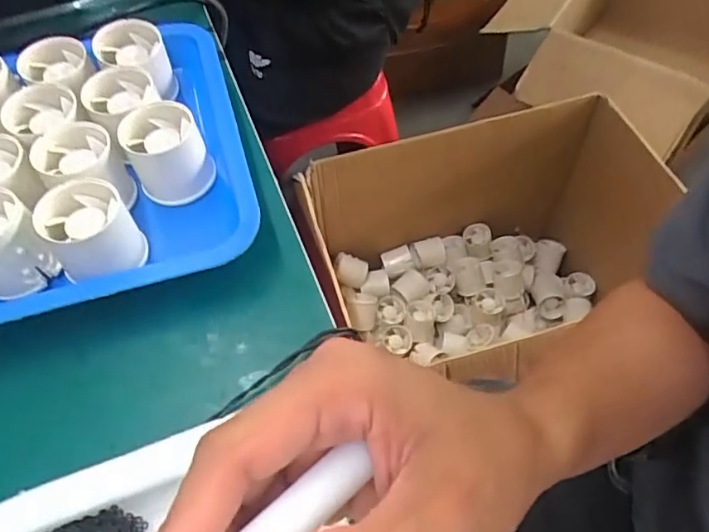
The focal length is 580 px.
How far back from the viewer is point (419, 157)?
2.992ft

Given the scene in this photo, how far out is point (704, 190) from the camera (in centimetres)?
32.7

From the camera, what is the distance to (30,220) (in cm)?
35.6

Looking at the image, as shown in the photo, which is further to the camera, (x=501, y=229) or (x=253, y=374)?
(x=501, y=229)

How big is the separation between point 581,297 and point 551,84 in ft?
1.427

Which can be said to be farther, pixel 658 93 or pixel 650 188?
pixel 658 93

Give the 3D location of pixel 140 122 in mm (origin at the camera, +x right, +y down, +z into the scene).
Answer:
(-149, -100, 399)

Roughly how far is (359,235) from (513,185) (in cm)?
30.1

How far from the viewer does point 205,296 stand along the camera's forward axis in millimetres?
359

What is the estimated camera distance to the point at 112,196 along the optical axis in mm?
368

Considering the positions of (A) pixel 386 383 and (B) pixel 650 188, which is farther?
(B) pixel 650 188

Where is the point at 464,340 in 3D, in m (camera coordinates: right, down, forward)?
(0.195, 0.133, 1.024)

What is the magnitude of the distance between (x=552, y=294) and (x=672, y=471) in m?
0.723

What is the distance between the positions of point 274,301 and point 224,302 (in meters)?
0.032

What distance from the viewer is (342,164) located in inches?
34.25

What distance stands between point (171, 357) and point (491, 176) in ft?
2.584

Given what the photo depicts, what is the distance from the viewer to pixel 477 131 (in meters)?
0.906

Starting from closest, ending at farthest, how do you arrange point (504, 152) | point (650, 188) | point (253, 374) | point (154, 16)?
point (253, 374)
point (154, 16)
point (504, 152)
point (650, 188)

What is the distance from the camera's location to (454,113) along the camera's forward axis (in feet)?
5.502

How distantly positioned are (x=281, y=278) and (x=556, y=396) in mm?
192

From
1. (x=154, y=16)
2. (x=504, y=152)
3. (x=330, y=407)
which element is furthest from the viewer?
(x=504, y=152)

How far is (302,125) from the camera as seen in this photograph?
864 mm

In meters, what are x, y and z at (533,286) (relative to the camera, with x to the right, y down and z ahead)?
(0.348, 0.039, 1.115)
